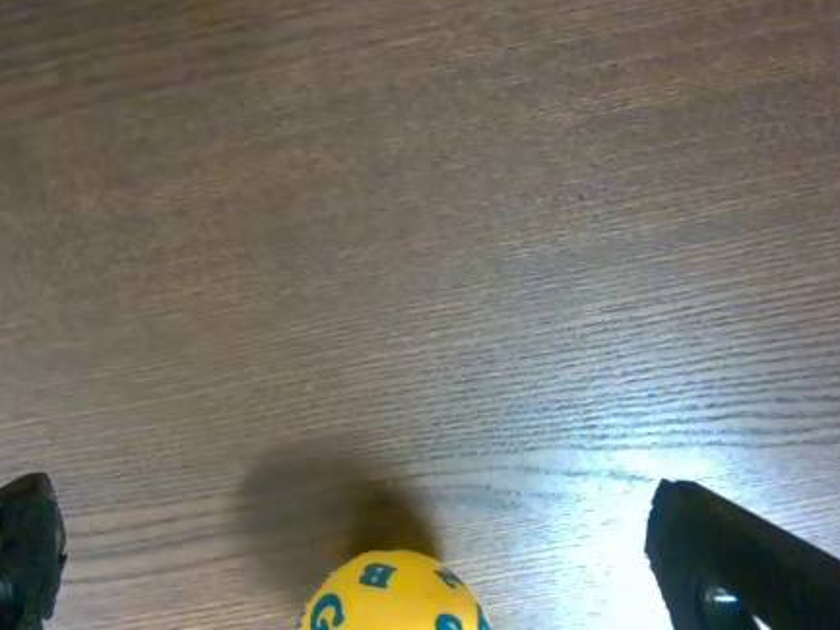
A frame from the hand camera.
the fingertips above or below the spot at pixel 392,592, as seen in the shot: Above.
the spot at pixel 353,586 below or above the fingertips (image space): Below.
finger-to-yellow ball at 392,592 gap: 4.6 inches.
